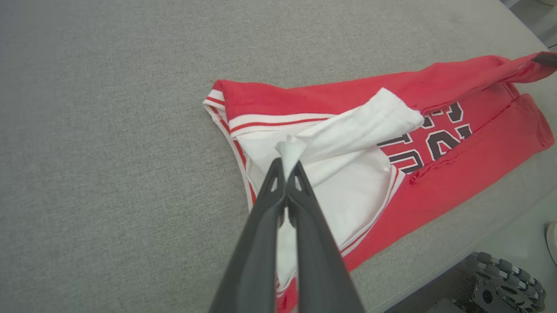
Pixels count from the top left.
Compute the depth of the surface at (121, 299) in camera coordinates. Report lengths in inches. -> 6 inches
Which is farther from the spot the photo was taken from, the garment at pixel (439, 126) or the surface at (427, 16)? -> the surface at (427, 16)
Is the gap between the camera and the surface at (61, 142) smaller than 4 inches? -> no
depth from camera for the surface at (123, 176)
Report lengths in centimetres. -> 17 centimetres
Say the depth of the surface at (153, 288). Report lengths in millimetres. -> 149 millimetres
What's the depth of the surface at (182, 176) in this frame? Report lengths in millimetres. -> 176 millimetres
